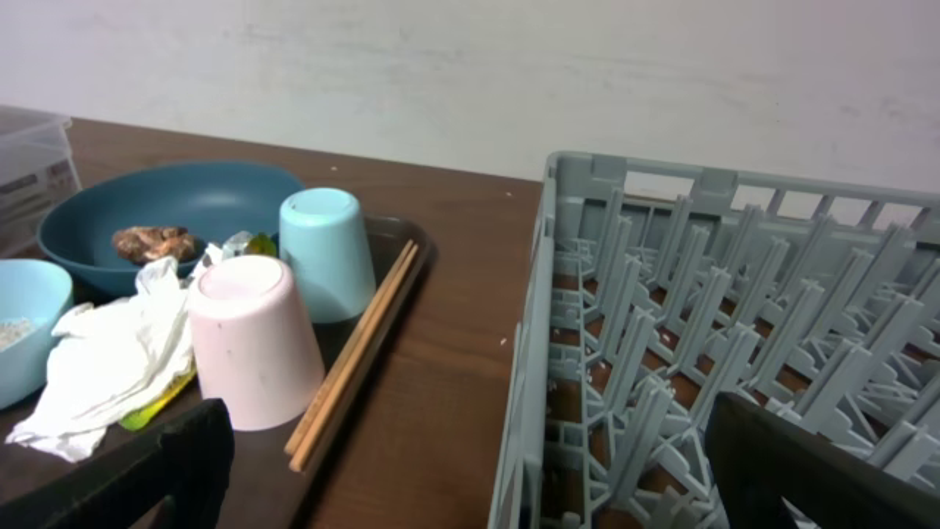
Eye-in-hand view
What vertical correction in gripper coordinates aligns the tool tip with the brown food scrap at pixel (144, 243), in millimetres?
It's 78 millimetres down in the gripper's frame.
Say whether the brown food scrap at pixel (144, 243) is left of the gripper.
yes
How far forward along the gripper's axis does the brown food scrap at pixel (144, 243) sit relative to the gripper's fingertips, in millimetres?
Looks like 292 millimetres.
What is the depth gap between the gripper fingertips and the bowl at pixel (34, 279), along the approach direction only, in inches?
That'd be 8.4 inches.
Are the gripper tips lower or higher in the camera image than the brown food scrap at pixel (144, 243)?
The gripper tips are lower in the camera image.
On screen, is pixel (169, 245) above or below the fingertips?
In the image, pixel (169, 245) is above the fingertips.
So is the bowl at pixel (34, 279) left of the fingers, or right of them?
Left, I think.
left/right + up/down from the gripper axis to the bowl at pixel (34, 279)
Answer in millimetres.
Go 296 millimetres left and 73 millimetres down.
